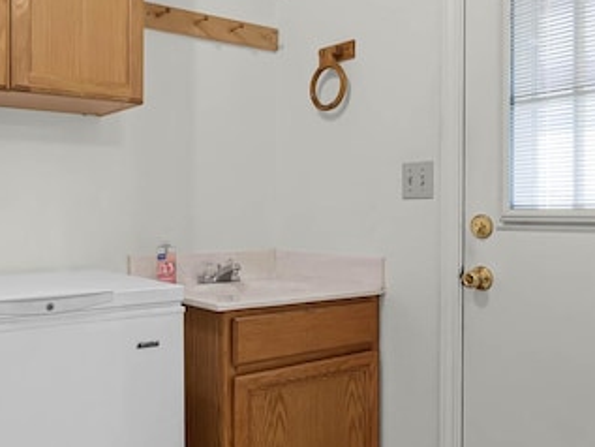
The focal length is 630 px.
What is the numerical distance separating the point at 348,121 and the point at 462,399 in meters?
1.03

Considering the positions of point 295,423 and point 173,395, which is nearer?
point 173,395

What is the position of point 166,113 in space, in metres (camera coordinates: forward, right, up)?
(2.33, -0.50, 0.41)

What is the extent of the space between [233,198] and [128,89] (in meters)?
0.80

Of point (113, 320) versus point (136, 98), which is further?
point (136, 98)

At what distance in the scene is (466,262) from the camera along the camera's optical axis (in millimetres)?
2053

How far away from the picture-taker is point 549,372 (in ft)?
6.17

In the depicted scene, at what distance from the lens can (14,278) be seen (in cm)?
175

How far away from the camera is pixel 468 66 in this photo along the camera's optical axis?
6.74 feet

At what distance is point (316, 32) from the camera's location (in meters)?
2.52

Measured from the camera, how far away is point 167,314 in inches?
64.2

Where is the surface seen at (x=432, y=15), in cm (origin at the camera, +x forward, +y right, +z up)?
(214, 41, 66)

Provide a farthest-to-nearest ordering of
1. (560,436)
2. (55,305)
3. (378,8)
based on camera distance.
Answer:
(378,8) → (560,436) → (55,305)

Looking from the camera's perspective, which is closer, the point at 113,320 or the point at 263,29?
the point at 113,320

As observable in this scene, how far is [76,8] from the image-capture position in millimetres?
1733

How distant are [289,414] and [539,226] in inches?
35.6

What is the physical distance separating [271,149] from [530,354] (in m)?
1.27

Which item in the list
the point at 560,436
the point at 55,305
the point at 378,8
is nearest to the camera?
the point at 55,305

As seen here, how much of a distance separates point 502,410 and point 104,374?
1.17 meters

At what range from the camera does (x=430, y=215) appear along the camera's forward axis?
2.14 metres

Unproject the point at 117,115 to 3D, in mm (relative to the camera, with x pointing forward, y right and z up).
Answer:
(2187, -643, 385)

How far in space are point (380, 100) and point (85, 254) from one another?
1.15 metres

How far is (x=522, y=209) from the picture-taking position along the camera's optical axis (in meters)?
1.94
